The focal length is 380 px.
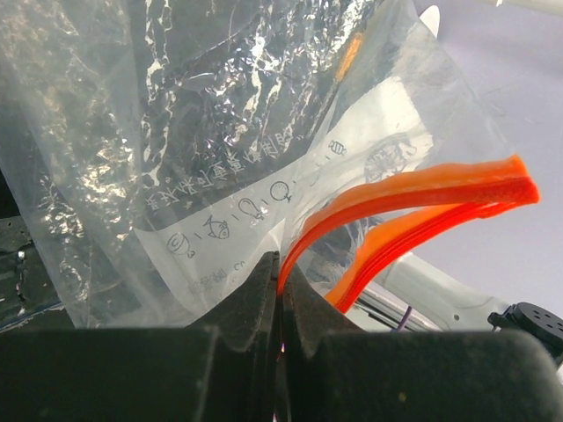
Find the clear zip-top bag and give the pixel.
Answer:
(182, 132)

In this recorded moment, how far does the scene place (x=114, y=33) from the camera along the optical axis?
265 mm

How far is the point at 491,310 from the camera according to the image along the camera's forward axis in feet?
1.339

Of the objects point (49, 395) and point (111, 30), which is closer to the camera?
point (49, 395)

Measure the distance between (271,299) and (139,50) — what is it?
257 mm

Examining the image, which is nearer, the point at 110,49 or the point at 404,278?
the point at 110,49

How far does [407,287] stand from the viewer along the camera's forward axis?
0.461 meters

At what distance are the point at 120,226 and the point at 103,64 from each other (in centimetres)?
12.1

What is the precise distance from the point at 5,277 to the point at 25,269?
14mm

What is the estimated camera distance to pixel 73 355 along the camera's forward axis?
0.032m

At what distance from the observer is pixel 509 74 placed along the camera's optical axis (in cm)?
64.7

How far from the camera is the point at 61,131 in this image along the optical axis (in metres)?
0.258

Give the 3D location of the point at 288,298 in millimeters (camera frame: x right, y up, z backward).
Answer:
(2, -22, -97)

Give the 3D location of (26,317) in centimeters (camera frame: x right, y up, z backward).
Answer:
(-20.4, -8.6, -30.3)

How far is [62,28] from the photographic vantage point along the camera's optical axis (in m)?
0.235

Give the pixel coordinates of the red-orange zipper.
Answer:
(427, 189)

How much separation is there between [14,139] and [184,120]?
12.7cm

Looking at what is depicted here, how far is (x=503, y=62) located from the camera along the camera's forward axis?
0.649 metres

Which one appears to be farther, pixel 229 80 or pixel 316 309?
pixel 229 80
